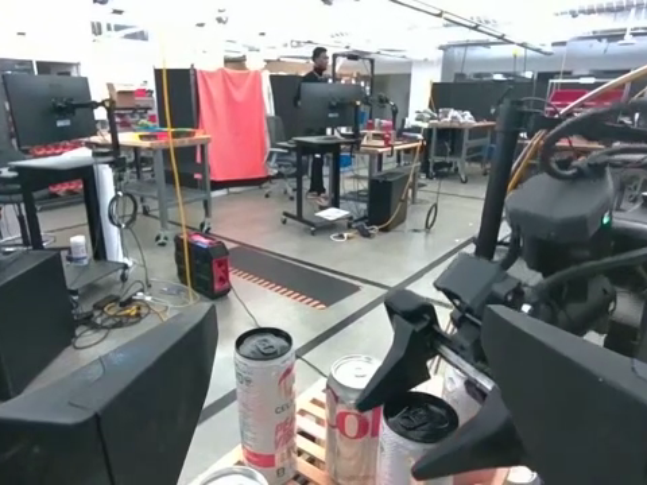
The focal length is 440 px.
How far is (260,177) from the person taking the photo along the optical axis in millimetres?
6014

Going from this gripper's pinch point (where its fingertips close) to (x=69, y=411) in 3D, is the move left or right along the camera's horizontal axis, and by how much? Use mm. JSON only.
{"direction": "left", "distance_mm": 40}

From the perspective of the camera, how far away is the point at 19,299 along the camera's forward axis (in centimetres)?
205.0

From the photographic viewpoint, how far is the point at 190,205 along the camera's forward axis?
5.077 metres

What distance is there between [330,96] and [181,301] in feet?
8.116

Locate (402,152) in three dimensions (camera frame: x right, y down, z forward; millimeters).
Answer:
(980, -1120, 5503)

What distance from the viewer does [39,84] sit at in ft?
8.585

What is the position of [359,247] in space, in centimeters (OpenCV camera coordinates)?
(33.7, 4.6, 419.7)

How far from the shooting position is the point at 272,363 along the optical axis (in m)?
0.385

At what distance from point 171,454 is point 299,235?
174.66 inches

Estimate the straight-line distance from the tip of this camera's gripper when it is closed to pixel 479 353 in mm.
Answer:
234

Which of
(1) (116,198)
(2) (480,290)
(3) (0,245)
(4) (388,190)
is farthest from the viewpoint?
(4) (388,190)

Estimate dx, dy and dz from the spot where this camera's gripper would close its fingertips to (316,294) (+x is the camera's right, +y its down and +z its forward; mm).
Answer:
(-65, 362, 3110)

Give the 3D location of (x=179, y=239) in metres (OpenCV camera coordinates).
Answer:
(-1.104, -0.026, 3.319)

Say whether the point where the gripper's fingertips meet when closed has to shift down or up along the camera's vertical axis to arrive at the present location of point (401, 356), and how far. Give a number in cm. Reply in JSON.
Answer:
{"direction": "down", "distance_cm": 6.8}

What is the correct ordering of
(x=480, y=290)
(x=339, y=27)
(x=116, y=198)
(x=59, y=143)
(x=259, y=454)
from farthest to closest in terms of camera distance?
(x=339, y=27) → (x=116, y=198) → (x=59, y=143) → (x=259, y=454) → (x=480, y=290)

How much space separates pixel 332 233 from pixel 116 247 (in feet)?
6.904

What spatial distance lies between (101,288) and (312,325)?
1.625 m

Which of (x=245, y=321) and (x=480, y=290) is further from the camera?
(x=245, y=321)

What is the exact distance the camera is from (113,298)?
3.032 meters

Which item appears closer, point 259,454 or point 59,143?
point 259,454

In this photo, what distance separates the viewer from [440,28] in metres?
5.882

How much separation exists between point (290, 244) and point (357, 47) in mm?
3236

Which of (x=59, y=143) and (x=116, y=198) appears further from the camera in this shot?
(x=116, y=198)

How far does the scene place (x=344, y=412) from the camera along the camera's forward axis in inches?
15.95

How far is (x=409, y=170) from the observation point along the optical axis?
194.30 inches

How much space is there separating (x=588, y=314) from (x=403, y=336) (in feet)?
0.433
